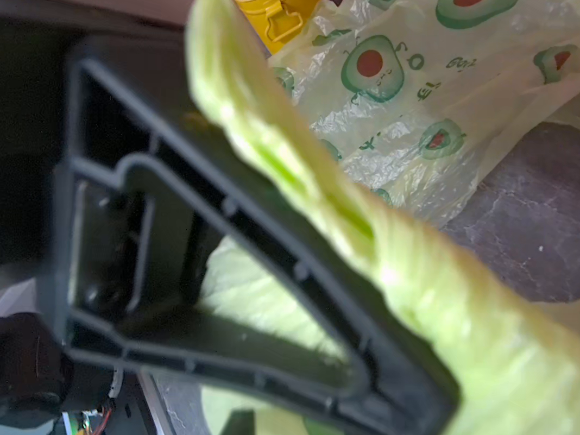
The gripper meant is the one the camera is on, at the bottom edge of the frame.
Q1. quick one: wrist camera frame, up or down for the fingers to point at the yellow pencil cup at column 280, row 10
A1. up

Q2. Range to the yellow pencil cup at column 280, row 10? Give it in cm. Number only.
A2. 39.0

Q3. distance left right from fingers to the yellow pencil cup at column 280, row 10? Give it in cm. Number only. Use signs: + is right.
A3. -1.8

